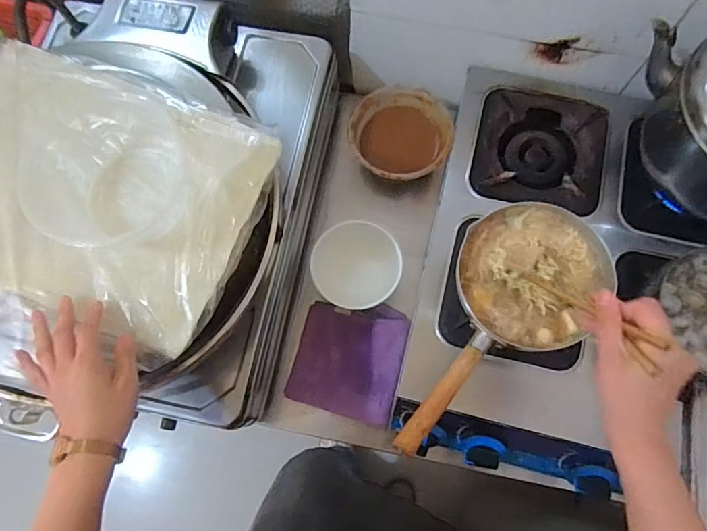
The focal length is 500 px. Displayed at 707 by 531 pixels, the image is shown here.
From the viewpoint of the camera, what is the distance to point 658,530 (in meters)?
0.361

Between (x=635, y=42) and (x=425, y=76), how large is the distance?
29.8 cm

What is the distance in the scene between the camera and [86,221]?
21.49 inches

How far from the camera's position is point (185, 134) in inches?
22.32

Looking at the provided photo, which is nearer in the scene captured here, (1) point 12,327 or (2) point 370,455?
(1) point 12,327

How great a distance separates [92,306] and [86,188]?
5.47 inches

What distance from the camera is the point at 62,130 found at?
565mm

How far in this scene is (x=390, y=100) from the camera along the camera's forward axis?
0.805 m

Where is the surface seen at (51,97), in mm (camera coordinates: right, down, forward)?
(-349, -194, 578)

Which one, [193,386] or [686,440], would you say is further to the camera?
[193,386]

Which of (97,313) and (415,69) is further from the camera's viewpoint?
(415,69)

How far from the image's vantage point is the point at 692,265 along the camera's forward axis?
590mm

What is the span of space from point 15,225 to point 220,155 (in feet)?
0.749

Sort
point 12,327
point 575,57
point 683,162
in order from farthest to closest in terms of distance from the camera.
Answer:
point 575,57
point 683,162
point 12,327

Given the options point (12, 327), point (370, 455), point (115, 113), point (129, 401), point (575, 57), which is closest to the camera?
point (129, 401)

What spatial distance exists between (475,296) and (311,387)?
0.290 meters

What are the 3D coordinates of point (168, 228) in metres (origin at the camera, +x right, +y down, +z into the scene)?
(-0.199, -0.040, 0.537)

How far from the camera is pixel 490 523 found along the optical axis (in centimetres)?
113.9

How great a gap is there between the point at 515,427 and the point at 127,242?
51.9cm

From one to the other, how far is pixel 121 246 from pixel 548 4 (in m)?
0.622

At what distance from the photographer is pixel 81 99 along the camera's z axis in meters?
0.576

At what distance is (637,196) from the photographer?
2.243 feet

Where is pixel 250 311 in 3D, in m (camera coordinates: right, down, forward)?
(-0.135, 0.060, 0.655)
